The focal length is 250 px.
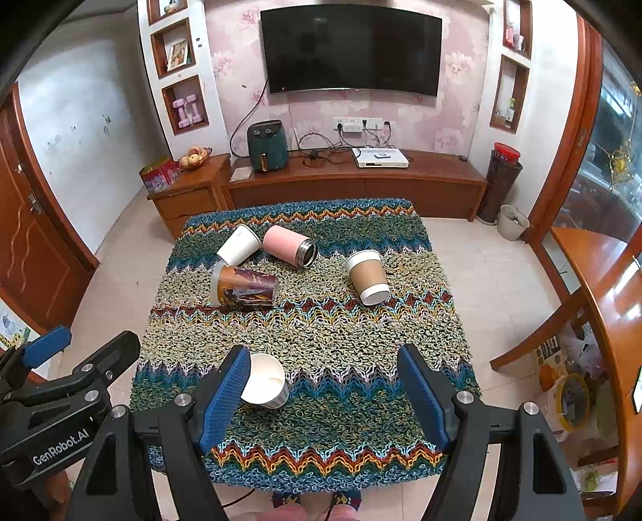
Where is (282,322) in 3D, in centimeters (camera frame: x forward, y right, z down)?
(44.0, -7.7, 7.1)

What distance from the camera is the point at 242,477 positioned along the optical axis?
27.7cm

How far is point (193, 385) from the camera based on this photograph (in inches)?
14.62

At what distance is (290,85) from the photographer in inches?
44.59

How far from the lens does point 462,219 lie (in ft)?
5.259

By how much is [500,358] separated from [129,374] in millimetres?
1918

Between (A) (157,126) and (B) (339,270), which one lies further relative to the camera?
(A) (157,126)

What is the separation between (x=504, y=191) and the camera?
132.1 cm

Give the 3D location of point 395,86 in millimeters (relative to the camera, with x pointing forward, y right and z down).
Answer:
(1134, 442, -1225)

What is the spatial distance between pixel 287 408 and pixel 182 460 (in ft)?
1.119

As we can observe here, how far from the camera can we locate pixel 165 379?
37.5 centimetres

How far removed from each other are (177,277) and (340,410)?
46.5 centimetres

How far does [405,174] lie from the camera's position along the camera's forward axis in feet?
4.328

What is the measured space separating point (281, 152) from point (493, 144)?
5.016ft

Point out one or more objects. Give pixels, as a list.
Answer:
- wooden chair [552, 329]

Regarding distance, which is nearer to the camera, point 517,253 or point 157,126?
point 517,253

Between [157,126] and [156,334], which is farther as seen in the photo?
[157,126]

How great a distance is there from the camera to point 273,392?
0.961ft
